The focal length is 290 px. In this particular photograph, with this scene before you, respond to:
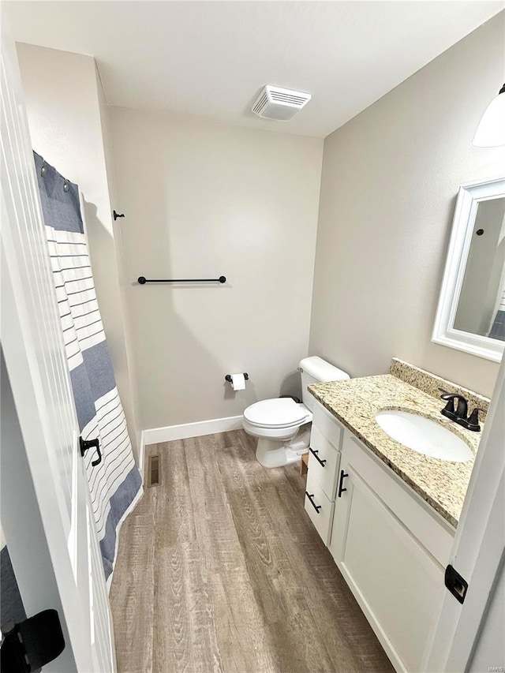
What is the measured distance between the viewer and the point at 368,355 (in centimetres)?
186

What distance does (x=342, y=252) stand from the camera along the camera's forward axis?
2064 millimetres

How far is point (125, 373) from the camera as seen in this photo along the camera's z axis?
1799 millimetres

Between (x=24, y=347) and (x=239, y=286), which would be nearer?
(x=24, y=347)

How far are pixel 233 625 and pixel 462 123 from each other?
2334 millimetres

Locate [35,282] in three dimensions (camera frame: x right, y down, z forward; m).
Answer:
(-0.38, -0.09, 0.51)

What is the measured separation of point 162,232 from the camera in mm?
2018

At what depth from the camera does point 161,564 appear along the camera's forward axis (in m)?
1.48

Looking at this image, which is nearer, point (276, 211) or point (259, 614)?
point (259, 614)

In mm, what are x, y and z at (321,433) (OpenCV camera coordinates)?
(332, 467, 1408)

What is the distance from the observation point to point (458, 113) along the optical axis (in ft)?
4.08

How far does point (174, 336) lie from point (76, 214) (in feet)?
3.52

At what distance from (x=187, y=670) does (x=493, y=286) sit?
191 centimetres

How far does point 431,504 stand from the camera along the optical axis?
0.80 metres

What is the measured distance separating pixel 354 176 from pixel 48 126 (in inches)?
66.5

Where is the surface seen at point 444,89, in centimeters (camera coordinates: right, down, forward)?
(85, -109, 129)

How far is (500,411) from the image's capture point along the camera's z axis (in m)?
0.45

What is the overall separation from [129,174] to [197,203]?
0.45 meters

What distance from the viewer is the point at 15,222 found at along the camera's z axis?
0.42 metres

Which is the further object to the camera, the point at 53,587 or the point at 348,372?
the point at 348,372

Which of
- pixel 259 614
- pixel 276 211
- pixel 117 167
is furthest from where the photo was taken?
pixel 276 211

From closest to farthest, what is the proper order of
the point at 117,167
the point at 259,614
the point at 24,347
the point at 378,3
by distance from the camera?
the point at 24,347 < the point at 378,3 < the point at 259,614 < the point at 117,167

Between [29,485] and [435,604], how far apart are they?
1.09 meters
